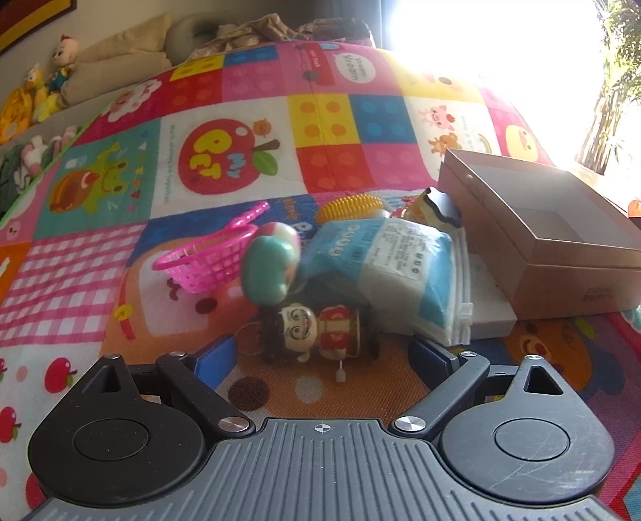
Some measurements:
**Question:** From where the camera is, is pixel (x=236, y=152) the more distant one compared to the flat white slab near (x=489, y=309)?
**Answer:** yes

**Question:** From where the camera is, is the small doll near (x=317, y=333) the more distant one compared to pixel (x=76, y=333)?
**Answer:** no

**Question:** From where the camera is, is the yellow spiky ball near (x=353, y=206) the more distant one compared to pixel (x=360, y=156)?
**Answer:** no

**Question:** From where the camera is, is pixel (x=510, y=261) the more distant one compared to pixel (x=400, y=13)?
**Answer:** no

**Question:** From where the camera is, is pixel (x=127, y=46) the more distant one compared to pixel (x=370, y=394)?
**Answer:** yes

